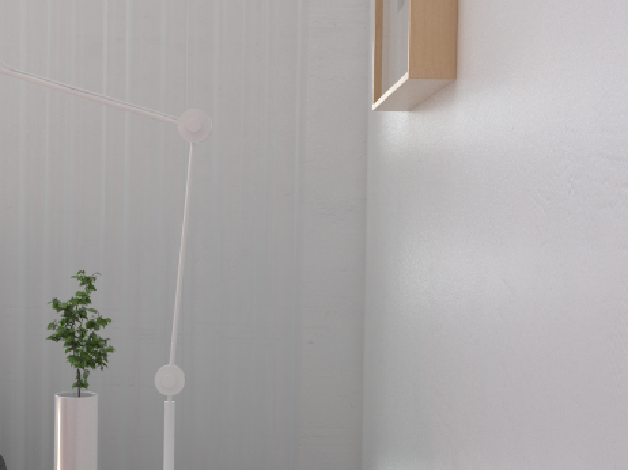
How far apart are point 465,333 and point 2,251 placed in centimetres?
132

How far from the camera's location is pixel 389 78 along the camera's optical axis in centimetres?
153

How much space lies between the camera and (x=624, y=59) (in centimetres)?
68

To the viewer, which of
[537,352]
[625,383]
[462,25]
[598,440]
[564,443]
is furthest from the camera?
[462,25]

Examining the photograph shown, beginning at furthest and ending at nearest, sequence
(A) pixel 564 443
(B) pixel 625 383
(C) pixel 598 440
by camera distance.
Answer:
(A) pixel 564 443 > (C) pixel 598 440 > (B) pixel 625 383

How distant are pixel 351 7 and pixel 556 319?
5.36 feet

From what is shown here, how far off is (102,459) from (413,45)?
1.33 m

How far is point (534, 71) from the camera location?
90cm

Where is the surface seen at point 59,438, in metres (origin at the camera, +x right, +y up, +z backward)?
(-0.30, -0.24, -1.39)

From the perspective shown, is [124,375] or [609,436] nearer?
[609,436]

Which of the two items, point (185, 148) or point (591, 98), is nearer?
point (591, 98)

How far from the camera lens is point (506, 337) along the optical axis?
99 centimetres

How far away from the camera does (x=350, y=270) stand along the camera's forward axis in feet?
7.84

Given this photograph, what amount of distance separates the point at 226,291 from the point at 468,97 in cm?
118

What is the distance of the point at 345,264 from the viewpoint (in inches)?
94.0

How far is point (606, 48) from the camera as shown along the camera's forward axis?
0.71 m

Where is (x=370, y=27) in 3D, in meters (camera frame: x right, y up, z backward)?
(0.11, 0.40, -2.35)

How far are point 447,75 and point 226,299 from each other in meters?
1.11

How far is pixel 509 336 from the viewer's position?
3.21 feet

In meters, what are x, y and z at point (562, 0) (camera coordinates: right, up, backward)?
(0.17, 0.16, -0.82)

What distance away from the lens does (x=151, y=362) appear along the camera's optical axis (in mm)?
2296

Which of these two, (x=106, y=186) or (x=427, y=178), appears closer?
(x=427, y=178)

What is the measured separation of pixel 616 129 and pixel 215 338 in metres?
1.69
